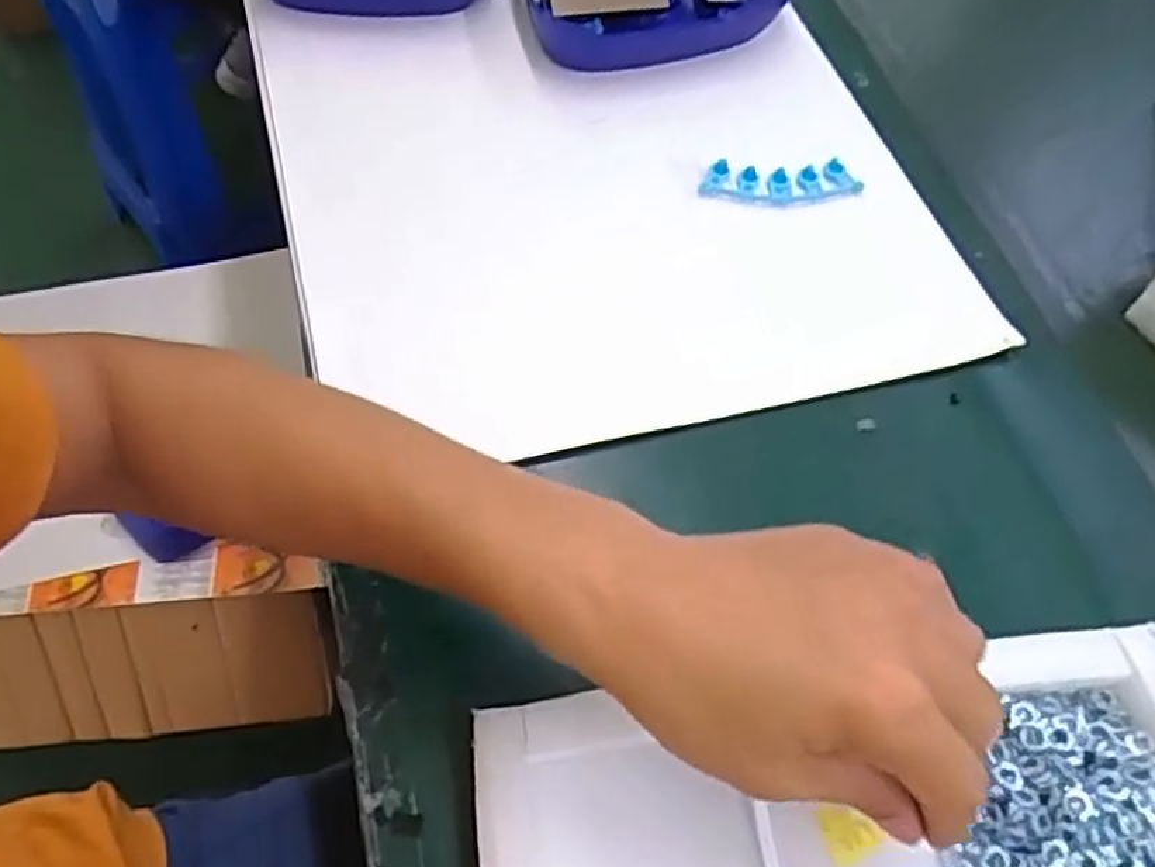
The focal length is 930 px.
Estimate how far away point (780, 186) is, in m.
0.575
